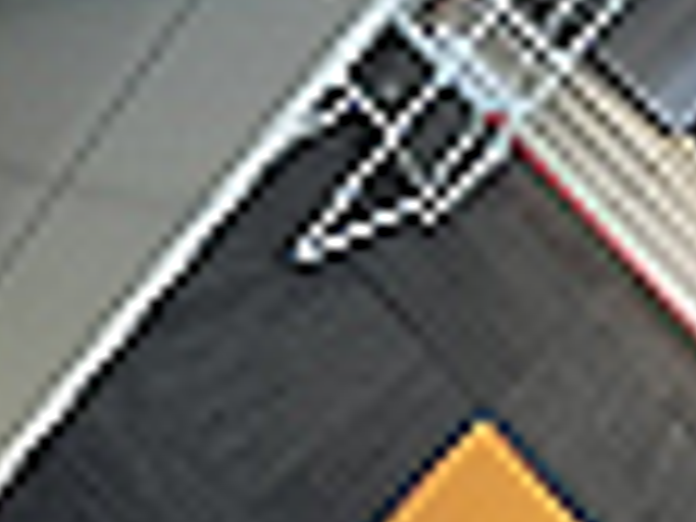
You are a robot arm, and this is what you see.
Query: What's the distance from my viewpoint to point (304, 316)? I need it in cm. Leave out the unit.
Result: 194.5
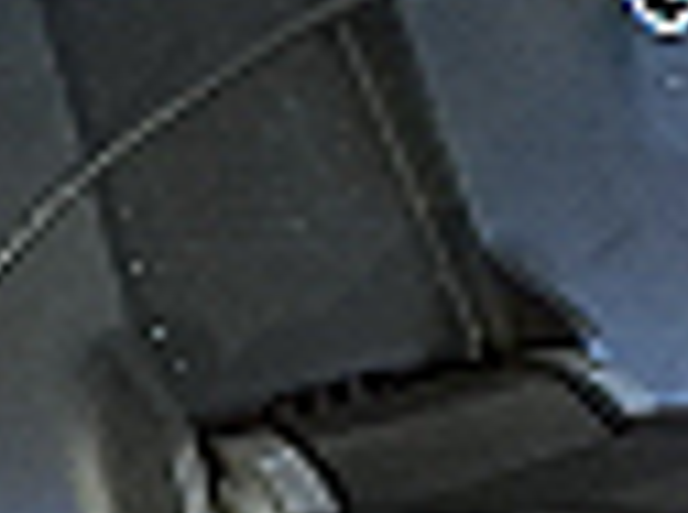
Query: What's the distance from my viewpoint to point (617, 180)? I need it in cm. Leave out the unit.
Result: 56.8
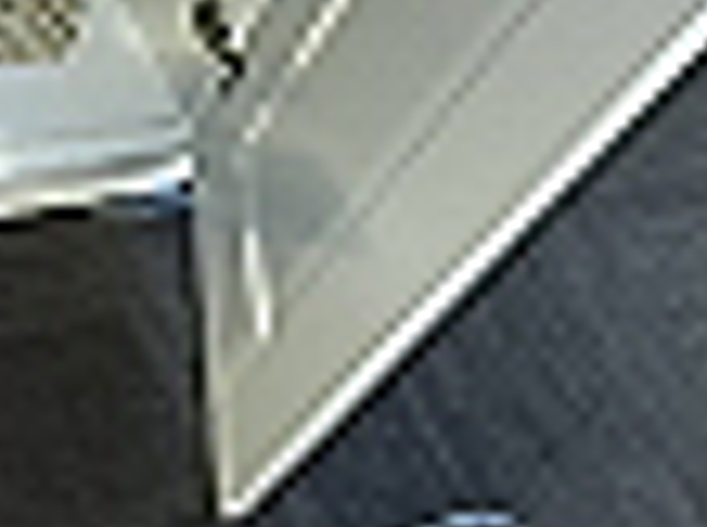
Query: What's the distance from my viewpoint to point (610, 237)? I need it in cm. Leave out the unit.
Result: 149.6
